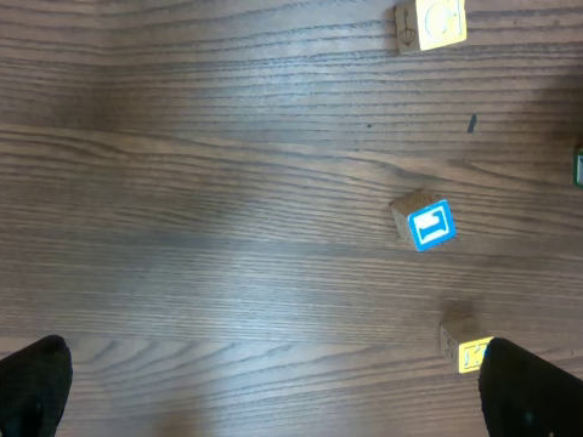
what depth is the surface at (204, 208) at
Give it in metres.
0.281 metres

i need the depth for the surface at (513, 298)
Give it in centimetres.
35.4 centimetres

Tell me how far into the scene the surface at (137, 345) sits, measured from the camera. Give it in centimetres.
30.7 centimetres

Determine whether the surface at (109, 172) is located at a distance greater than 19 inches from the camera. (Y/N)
N

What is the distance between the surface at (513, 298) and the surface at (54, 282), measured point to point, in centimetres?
37.6 centimetres

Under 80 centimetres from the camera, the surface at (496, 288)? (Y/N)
Y

